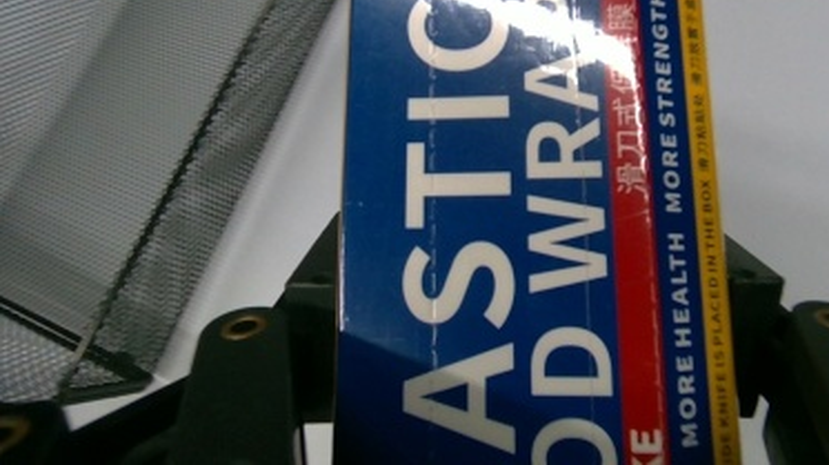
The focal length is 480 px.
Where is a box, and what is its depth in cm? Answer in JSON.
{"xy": [523, 208], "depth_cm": 7.0}
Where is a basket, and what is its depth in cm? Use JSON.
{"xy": [143, 99], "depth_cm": 30.0}
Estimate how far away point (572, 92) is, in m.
0.073
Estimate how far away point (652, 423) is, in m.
0.065
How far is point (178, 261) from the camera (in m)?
0.245
